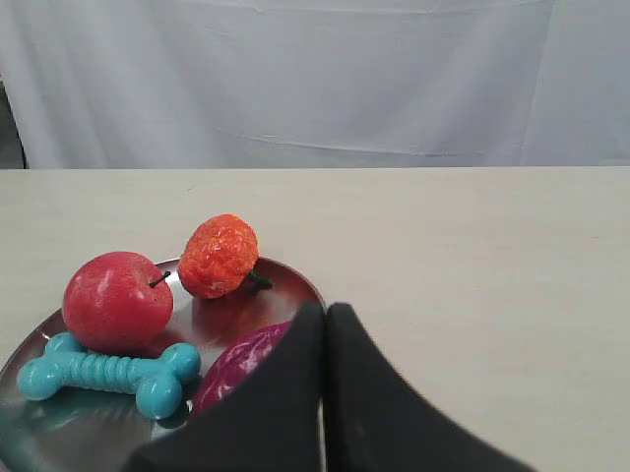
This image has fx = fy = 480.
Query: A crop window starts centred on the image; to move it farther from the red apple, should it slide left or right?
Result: right
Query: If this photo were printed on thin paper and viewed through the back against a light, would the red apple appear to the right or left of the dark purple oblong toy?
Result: right
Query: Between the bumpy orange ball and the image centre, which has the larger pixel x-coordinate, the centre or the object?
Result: the centre
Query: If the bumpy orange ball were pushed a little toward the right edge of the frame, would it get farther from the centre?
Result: no
